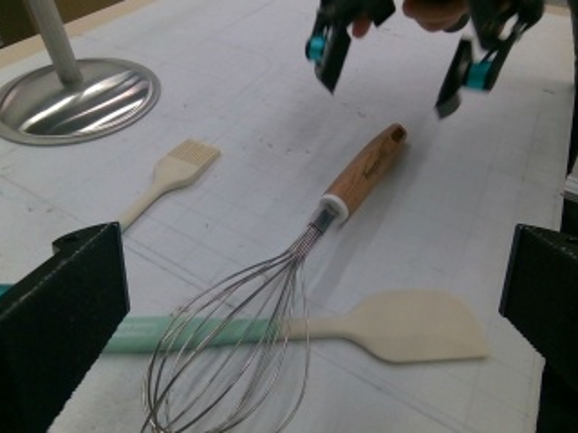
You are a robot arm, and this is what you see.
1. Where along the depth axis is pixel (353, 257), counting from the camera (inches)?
9.4 in
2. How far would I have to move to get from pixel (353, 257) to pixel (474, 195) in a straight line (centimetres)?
10.9 cm
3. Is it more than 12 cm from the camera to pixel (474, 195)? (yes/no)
yes
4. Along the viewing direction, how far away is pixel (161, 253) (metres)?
0.233 m
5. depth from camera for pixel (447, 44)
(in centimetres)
45.9 cm
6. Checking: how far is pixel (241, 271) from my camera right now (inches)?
9.0 in
